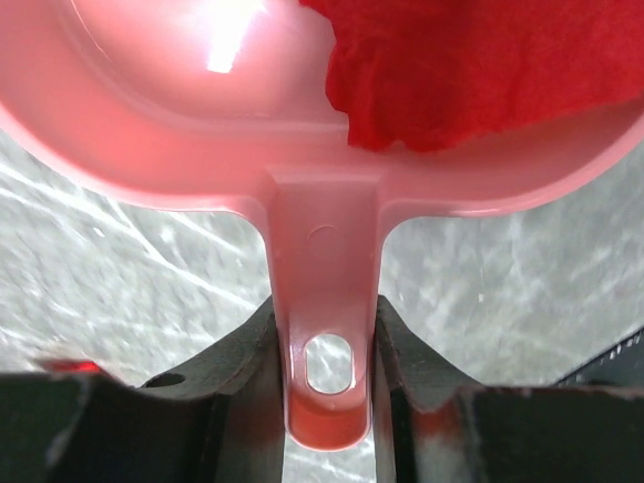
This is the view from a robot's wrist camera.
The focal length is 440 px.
> Reply with right or left: which side of the pink dustpan @ (171,94) is the handle @ (324,239) on in the image?
Right.
> On screen, must the handle @ (324,239) move down or up to reach the pink dustpan @ (171,94)?
Up.
> In the robot's view, is the handle @ (324,239) narrower than 5 cm?
Yep.
